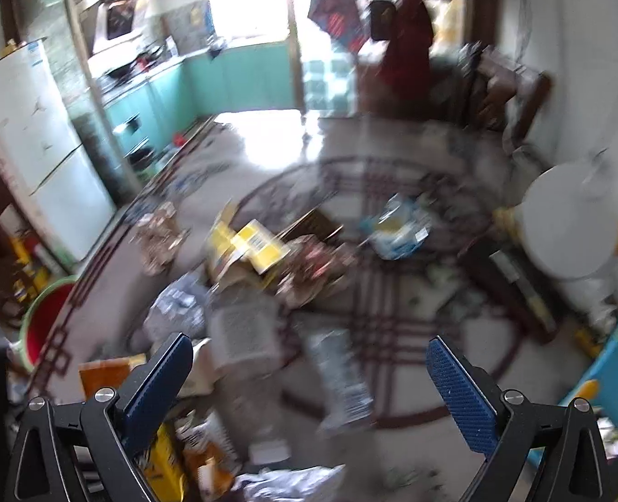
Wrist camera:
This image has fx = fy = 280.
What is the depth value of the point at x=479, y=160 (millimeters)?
476 millimeters
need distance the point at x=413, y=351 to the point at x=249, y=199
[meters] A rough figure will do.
0.32 meters
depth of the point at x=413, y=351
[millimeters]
257 millimeters
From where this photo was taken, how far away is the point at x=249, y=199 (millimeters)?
433 millimeters
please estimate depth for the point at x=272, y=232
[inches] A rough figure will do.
15 inches
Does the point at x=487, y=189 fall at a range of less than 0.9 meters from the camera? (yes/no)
yes
